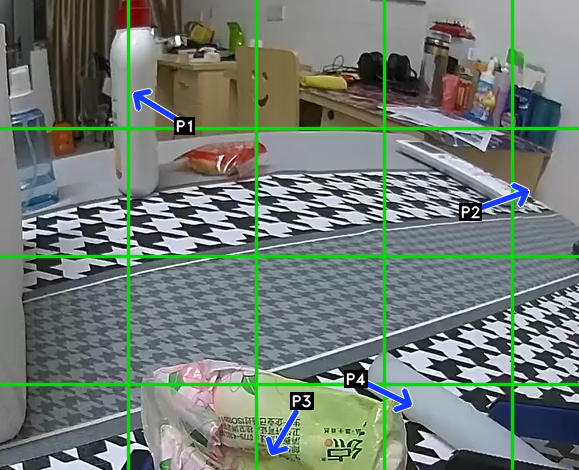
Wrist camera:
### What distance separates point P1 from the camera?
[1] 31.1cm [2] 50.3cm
1

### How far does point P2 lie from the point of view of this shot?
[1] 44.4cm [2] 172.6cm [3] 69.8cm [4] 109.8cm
4

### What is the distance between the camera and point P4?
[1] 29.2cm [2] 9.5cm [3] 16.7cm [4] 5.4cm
3

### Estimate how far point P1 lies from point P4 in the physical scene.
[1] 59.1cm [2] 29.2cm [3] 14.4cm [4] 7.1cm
2

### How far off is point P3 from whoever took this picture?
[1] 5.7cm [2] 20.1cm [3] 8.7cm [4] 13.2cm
3

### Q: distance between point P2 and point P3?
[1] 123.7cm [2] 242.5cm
1

